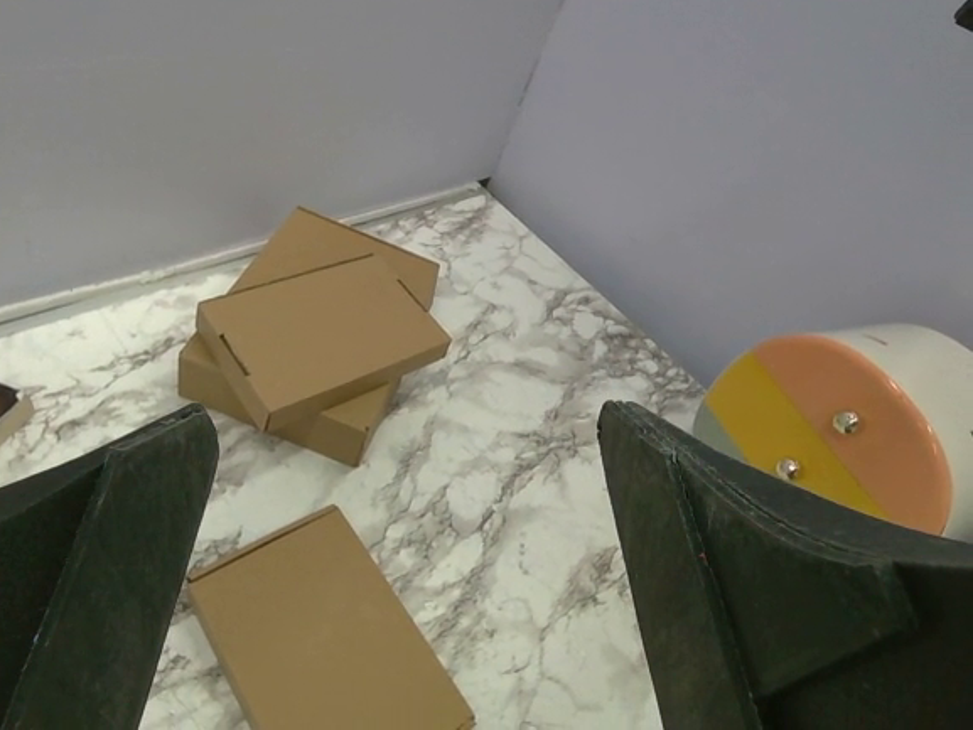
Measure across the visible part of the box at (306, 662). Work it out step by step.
Actual size ≈ 13.4 cm
Opposite edges: (237, 697), (406, 613)
Size in pixels = sqrt((406 - 237)^2 + (697 - 613)^2) = 189 px
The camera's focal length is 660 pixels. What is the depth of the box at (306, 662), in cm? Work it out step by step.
Depth = focal length * actual size / size in pixels = 660 * 13.4 / 189 = 46.8 cm
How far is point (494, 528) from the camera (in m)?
0.632
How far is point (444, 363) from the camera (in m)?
0.757
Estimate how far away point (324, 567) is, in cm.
52.3
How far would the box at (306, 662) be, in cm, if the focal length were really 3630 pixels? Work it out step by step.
Depth = focal length * actual size / size in pixels = 3630 * 13.4 / 189 = 257.4 cm
